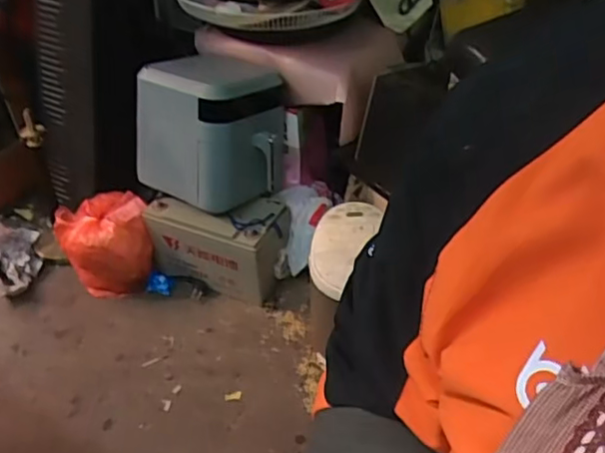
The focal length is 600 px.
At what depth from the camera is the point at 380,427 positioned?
342mm

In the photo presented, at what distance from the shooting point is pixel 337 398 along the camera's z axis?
373mm

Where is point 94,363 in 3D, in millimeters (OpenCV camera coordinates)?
(-490, 323, 1421)

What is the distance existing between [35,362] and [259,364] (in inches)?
21.30

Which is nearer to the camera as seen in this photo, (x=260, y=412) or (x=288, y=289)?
(x=260, y=412)

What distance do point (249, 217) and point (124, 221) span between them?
32.7 centimetres

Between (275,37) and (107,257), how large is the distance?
0.686 meters

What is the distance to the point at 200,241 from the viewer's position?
1502mm

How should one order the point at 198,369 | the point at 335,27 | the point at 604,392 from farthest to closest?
1. the point at 335,27
2. the point at 198,369
3. the point at 604,392

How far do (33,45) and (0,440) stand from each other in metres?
0.983

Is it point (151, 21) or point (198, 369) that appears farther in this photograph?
point (151, 21)

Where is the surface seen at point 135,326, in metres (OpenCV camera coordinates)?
(-0.421, 0.253, 1.522)

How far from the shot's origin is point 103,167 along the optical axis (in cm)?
161.3

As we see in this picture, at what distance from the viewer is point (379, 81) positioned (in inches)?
54.32

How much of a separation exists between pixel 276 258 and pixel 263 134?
0.321 meters

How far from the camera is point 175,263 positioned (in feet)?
5.271

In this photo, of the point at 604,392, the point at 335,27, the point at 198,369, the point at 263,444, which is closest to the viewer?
the point at 604,392

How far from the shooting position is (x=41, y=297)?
161.3cm

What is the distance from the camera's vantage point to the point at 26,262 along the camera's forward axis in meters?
1.656

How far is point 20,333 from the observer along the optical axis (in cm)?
152.4

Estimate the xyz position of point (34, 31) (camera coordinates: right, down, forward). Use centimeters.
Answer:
(-69.0, -50.3, 155.6)

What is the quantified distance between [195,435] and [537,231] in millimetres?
1195
